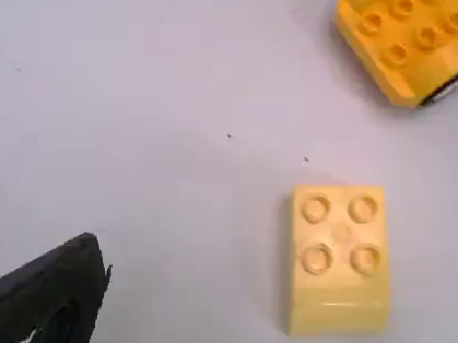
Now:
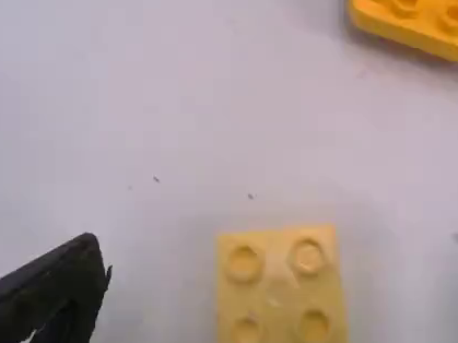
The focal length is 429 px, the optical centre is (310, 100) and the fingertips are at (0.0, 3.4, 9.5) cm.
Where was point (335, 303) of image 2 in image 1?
[383, 244]
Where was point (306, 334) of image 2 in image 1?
[361, 263]
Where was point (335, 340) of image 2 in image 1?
[382, 270]
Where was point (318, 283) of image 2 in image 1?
[370, 228]
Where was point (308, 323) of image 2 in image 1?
[363, 256]
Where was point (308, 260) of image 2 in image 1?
[363, 211]
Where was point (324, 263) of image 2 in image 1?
[374, 214]
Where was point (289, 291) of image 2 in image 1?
[348, 230]
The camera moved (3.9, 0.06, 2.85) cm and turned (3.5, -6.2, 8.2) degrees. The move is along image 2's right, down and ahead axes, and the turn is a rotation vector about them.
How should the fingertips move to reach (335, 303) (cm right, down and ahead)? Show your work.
In image 1: (383, 244)
Lens distortion: small
With the camera's turn undone = (383, 244) rotated by (-3.5, 6.2, -8.2) degrees = (457, 262)
Disparity in x = 457 - 335 = 122 px
Pixels from centre = 457 - 310 = 147 px
Depth = (focal length · move right - pixels from centre · move ahead) / disparity = (429 · 3.9 - 147 · 2.85) / 122 = (1673.1 - 418.95) / 122 = 1254.15 / 122 = 10.3 cm
Right of the camera = (x - centre x) · depth / focal length = (335 - 310) · 10.3 / 429 = 0.6 cm
Down from the camera = (y - centre y) · depth / focal length = (303 - 100) · 10.3 / 429 = 4.9 cm
Offset = (right, down, depth) - fingertips = (0.6, 4.9, 10.3) - (0.0, 3.4, 9.5) = (0.6, 1.5, 0.8) cm
If I closed now, would that point be between the fingertips? maybe
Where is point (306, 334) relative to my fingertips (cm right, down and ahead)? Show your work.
In image 1: (361, 263)
Lens distortion: small
With the camera's turn undone = (361, 263) rotated by (-3.5, 6.2, -8.2) degrees = (437, 285)
Disparity in x = 437 - 306 = 131 px
Pixels from centre = 437 - 310 = 127 px
Depth = (focal length · move right - pixels from centre · move ahead) / disparity = (429 · 3.9 - 127 · 2.85) / 131 = (1673.1 - 361.95) / 131 = 1311.15 / 131 = 10.0 cm
Right of the camera = (x - centre x) · depth / focal length = (306 - 310) · 10.0 / 429 = -0.1 cm
Down from the camera = (y - centre y) · depth / focal length = (334 - 100) · 10.0 / 429 = 5.5 cm
Offset = (right, down, depth) - fingertips = (-0.1, 5.5, 10.0) - (0.0, 3.4, 9.5) = (-0.1, 2.1, 0.5) cm
If I closed now, would that point be between the fingertips? no
